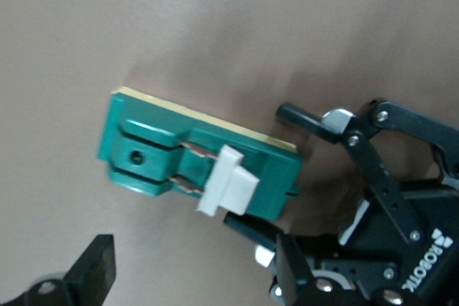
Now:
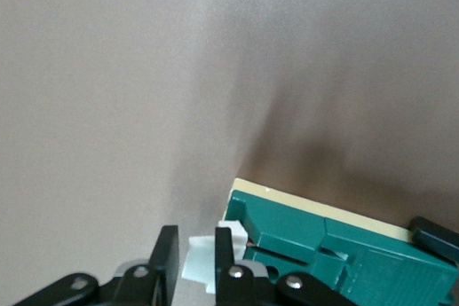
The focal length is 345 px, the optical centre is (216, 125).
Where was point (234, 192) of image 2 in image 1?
[118, 94]
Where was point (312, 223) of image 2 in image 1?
[183, 121]
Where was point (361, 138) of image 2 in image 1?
[233, 51]
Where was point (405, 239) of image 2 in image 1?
[264, 140]
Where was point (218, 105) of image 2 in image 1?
[106, 15]
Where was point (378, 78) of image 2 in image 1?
out of view
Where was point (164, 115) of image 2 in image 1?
[55, 23]
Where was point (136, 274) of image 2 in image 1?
on the gripper
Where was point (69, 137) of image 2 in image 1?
out of view
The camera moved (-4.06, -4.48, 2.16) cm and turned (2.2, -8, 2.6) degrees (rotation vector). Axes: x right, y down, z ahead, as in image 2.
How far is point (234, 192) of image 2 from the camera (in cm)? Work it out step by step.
In image 1: (118, 94)
Lens distortion: small
Corrected for the turn = (118, 94) rotated by (-2.2, 8, -2.6) degrees = (168, 111)
Disparity in y = 111 − 192 = -81 px
Pixels from centre = 111 − 125 = -14 px
Depth = (focal length × move down − pixels from centre × move ahead) ÷ disparity = (345 × (-4.48) − (-14) × 2.16) ÷ (-81) = (-1545.6 − (-30.24)) ÷ (-81) = -1515.36 ÷ (-81) = 18.7 cm
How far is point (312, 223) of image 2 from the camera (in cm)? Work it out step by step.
In image 1: (183, 121)
Lens distortion: small
Corrected for the turn = (183, 121) rotated by (-2.2, 8, -2.6) degrees = (231, 135)
Disparity in y = 135 − 223 = -88 px
Pixels from centre = 135 − 125 = 10 px
Depth = (focal length × move down − pixels from centre × move ahead) ÷ disparity = (345 × (-4.48) − 10 × 2.16) ÷ (-88) = (-1545.6 − 21.6) ÷ (-88) = -1567.2 ÷ (-88) = 17.8 cm
